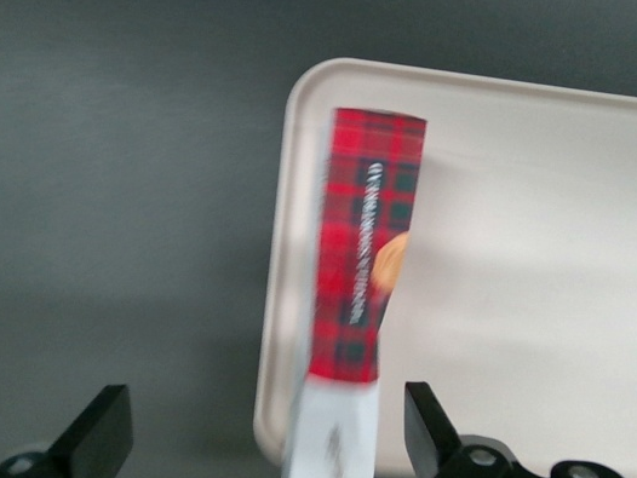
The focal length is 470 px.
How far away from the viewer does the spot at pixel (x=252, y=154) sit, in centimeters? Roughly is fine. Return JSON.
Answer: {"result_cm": 30}
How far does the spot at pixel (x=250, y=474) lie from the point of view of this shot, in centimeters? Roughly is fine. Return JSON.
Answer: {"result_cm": 33}
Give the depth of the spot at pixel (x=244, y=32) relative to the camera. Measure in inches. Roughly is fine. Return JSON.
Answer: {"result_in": 12}
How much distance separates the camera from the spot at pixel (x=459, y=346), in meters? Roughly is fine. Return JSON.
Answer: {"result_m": 0.33}
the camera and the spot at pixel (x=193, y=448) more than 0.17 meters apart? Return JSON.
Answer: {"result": true}
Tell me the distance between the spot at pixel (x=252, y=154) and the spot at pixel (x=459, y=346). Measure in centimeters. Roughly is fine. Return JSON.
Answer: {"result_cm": 19}
